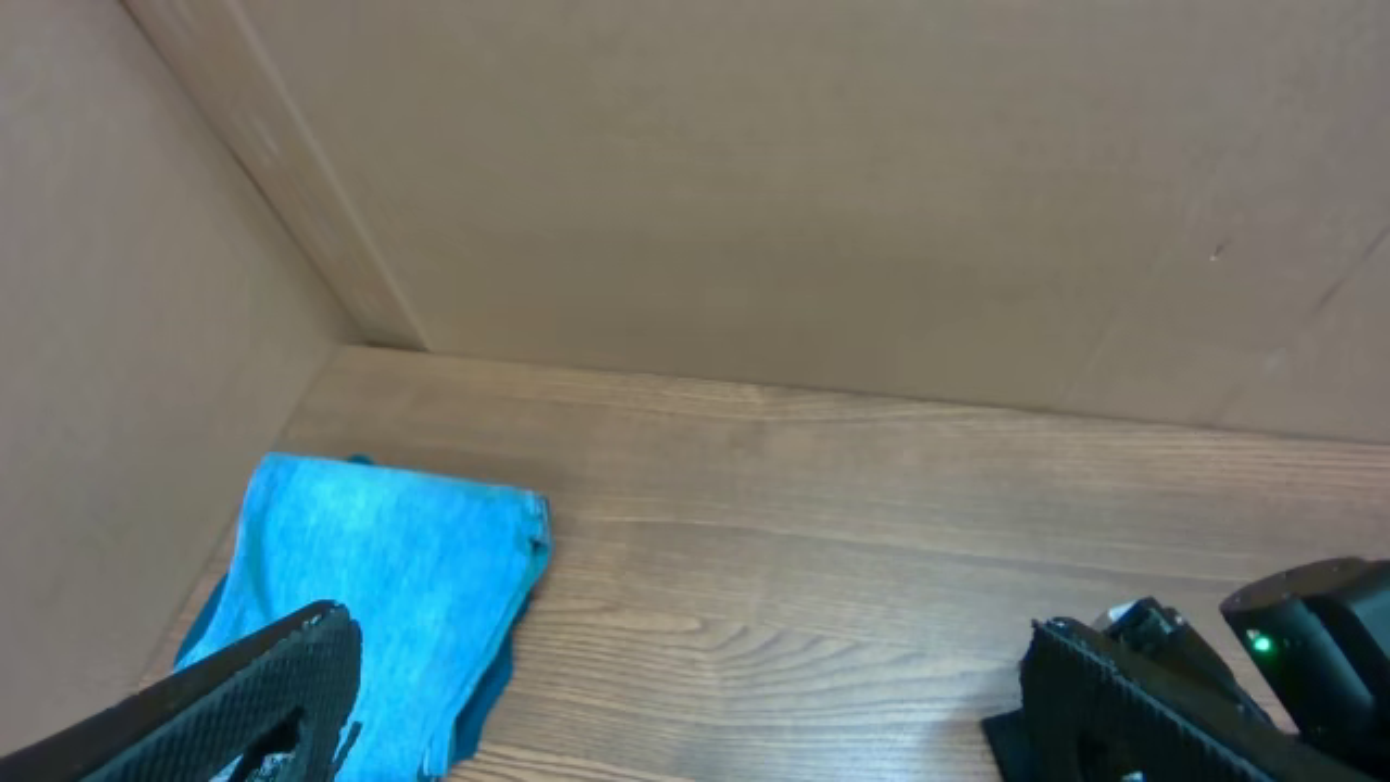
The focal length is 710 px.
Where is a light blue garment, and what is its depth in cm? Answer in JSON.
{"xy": [407, 544], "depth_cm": 56.1}
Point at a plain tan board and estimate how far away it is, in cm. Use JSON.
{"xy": [177, 322], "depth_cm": 60.6}
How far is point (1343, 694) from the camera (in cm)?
27.5
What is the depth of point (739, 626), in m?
0.601
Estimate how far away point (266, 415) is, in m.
0.727
